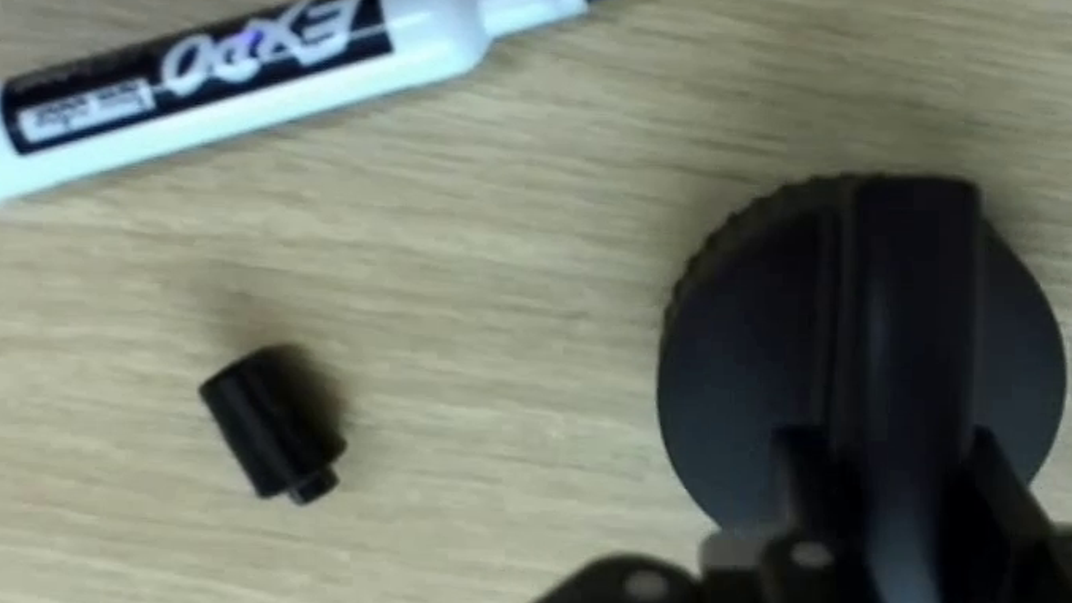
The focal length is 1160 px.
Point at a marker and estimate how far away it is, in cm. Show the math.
Location: (178, 92)
Opposite edges: (250, 15), (280, 122)
Span in the image = √((280 - 250)² + (122 - 15)²) = 111 px
Actual span ≈ 1.6 cm
Depth = focal length · actual span / span in the image = 1160 · 1.6 / 111 = 16.7 cm
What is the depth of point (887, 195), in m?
0.151
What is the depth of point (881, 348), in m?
0.151
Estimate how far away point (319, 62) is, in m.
0.175
